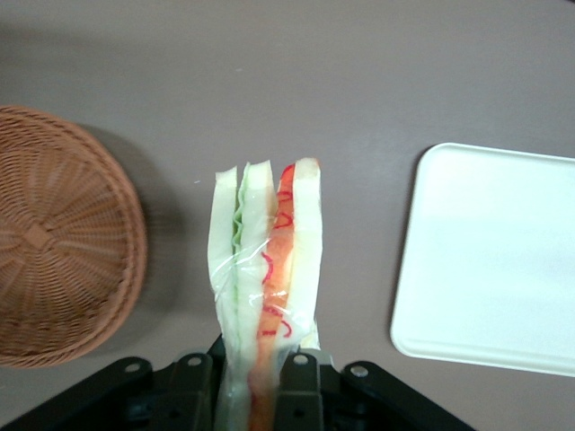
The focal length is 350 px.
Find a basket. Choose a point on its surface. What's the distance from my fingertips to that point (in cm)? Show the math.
Where the fingertips would meet: pixel (264, 331), depth ~ 16.3 cm
Basket: pixel (73, 228), depth ~ 41.6 cm
Forward = object depth - fingertip depth = 41.6 - 16.3 = 25.3 cm
Right of the fingertips ~ -24.8 cm
Down from the fingertips ~ -4.2 cm
Total distance = sqrt(forward**2 + right**2 + down**2) = sqrt(25.3**2 + (-24.8)**2 + (-4.2)**2) = 35.7 cm
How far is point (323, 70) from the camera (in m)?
0.407
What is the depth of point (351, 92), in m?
0.409
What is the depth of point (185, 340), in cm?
44.8
